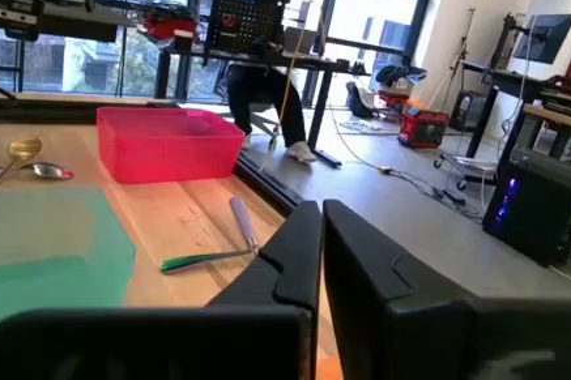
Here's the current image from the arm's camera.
(1) Teleop question: on the wrist feed, do I drive up or down to aim at the green handle at (173, 264)?
Solution: down
(2) How much lateral travel brings the tool tip in line with the green handle at (173, 264) in cm? Digits only. Positive means right.
Solution: -11.3
(3) how far is the purple handle at (237, 204) off the gripper centerline, left or right in cm? Digits only. Count right as positive.
Solution: -6.4
(4) How far is it, along the gripper's heading, from the fingertips to the green handle at (173, 264) in cm? Digits only.
Solution: 24.0
(5) What's the along-axis gap between the gripper tips and the purple handle at (237, 204) in cm? Digits only.
Solution: 35.9
